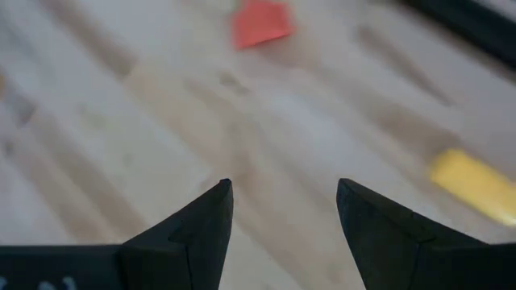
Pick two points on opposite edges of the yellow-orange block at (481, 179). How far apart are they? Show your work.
Real size ≈ 3.2 cm
Edges: (467, 204), (490, 166)
Size in the image = sqrt((490 - 467)^2 + (204 - 166)^2) = 44 px
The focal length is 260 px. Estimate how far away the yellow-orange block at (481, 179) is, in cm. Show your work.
Distance from the camera = focal length * real size / size in the image = 260 * 3.2 / 44 = 18.9 cm
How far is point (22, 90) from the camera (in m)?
0.34
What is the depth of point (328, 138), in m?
0.24
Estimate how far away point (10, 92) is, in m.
0.34
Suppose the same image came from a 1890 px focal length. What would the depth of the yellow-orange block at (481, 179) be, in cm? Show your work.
Distance from the camera = focal length * real size / size in the image = 1890 * 3.2 / 44 = 137.5 cm
